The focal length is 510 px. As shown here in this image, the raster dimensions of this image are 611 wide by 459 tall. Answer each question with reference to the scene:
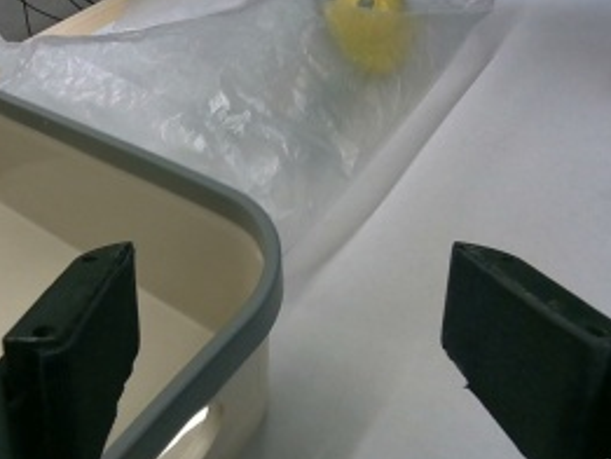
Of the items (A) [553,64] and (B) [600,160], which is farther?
(A) [553,64]

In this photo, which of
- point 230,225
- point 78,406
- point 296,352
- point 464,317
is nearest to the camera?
point 78,406

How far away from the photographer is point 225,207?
17.0cm

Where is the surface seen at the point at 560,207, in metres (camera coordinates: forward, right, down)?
(0.288, 0.135, -0.012)

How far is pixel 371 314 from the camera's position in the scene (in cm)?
24.0

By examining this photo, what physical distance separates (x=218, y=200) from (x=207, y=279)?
0.048m

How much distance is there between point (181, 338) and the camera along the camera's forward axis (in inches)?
9.03

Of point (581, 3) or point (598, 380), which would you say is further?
point (581, 3)

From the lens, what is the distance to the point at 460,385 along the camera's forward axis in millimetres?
216

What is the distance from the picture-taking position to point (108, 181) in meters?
0.204

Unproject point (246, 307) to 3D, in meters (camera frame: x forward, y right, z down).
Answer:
(0.137, -0.016, 0.021)

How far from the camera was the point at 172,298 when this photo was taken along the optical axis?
235 mm

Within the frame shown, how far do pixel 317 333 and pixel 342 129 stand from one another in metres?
0.157

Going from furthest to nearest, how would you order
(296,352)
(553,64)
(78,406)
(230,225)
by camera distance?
(553,64) > (296,352) > (230,225) > (78,406)

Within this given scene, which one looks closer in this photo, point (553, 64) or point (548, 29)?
point (553, 64)

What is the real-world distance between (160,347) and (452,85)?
27.2 centimetres

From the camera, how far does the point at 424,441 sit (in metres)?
0.199

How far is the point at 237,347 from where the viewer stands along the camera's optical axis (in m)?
0.134

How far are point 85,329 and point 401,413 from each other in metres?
0.165

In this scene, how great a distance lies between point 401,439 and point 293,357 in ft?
0.180

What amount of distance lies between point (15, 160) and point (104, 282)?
0.204 meters

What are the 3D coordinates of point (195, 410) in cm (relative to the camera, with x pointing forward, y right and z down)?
(12.6, -2.8, 4.6)

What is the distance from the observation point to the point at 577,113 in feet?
1.137
